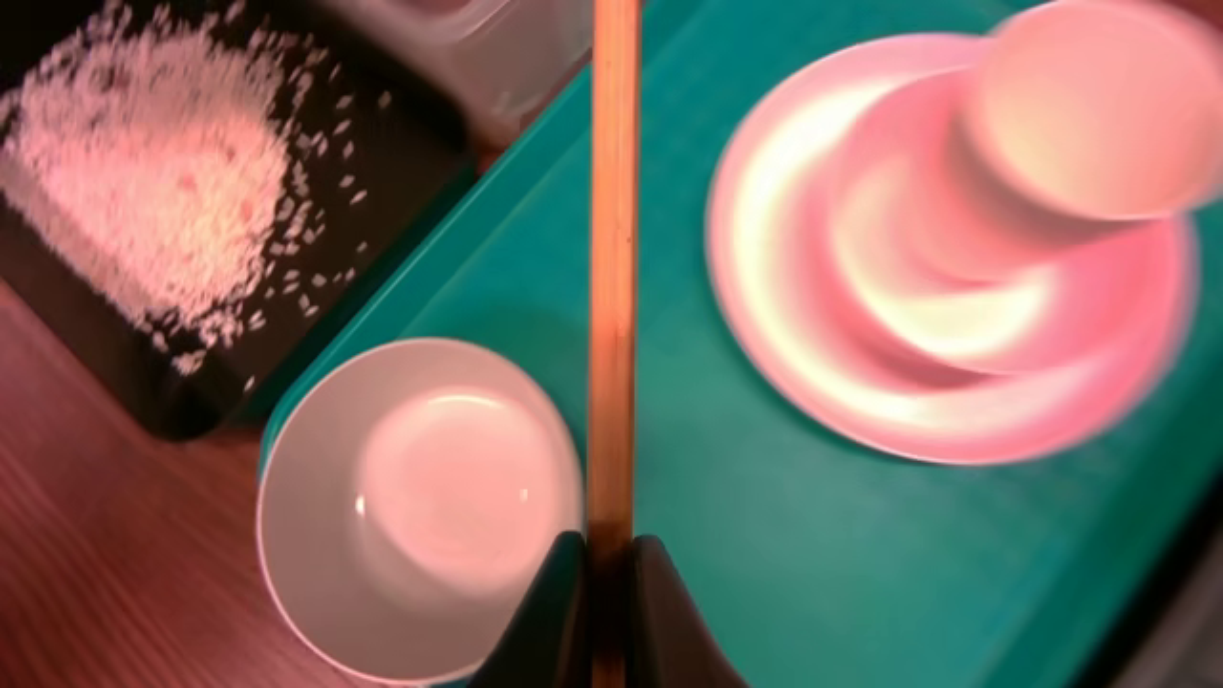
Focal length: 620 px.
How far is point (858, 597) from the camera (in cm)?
24.2
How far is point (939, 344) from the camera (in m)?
0.251
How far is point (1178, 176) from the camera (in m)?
0.173
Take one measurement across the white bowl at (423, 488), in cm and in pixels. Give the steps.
Real span ≈ 12.0 cm
Edges: (309, 644), (513, 365)
Apparent span = √((513 − 309)² + (644 − 365)²) = 346 px
